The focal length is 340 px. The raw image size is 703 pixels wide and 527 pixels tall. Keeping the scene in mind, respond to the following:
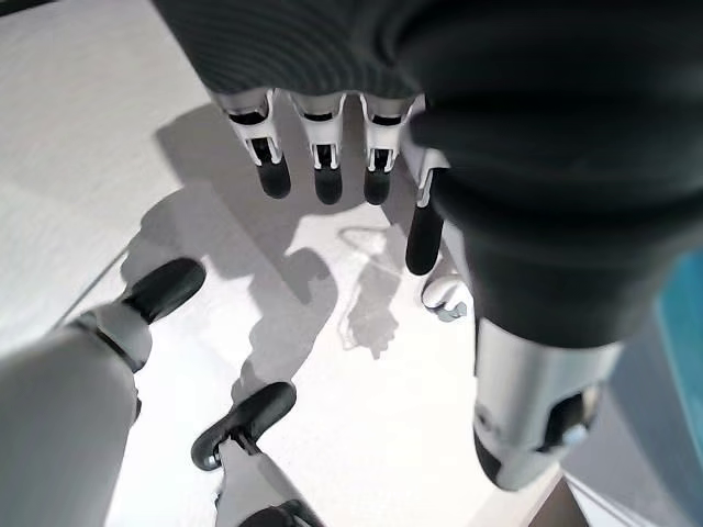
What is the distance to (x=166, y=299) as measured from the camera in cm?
58.8

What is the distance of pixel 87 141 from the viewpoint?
0.555 metres

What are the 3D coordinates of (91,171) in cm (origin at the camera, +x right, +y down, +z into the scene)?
(-41.9, -19.8, 56.1)

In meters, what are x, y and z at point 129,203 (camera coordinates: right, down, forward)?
(-0.374, -0.152, 0.587)

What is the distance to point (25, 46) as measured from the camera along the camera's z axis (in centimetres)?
51.0

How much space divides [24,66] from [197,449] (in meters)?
0.698

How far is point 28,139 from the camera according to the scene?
0.522m

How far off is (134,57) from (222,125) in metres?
0.162

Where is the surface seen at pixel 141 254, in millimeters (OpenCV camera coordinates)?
(-362, -66, 601)

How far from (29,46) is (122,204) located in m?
0.255

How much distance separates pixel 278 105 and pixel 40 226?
457 mm

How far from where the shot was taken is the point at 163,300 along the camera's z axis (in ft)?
1.913

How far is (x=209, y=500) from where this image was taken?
2.219 ft

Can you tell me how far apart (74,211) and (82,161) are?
8.2 centimetres

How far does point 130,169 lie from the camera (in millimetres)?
582

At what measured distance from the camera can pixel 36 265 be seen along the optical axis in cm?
53.7

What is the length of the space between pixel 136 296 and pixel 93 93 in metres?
0.336

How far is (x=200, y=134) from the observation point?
24.31 inches
